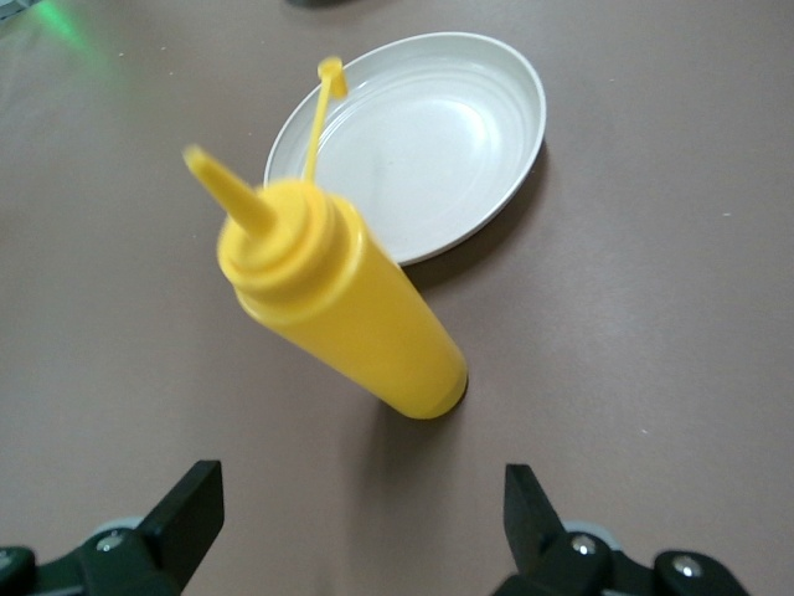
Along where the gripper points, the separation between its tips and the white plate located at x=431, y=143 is 19 cm.
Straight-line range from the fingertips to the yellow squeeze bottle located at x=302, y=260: 8 cm.
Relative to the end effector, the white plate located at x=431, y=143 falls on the right.
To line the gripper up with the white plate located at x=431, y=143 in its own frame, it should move 3 cm to the right and 15 cm up.
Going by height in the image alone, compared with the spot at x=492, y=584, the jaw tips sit higher.
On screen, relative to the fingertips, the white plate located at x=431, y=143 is higher.
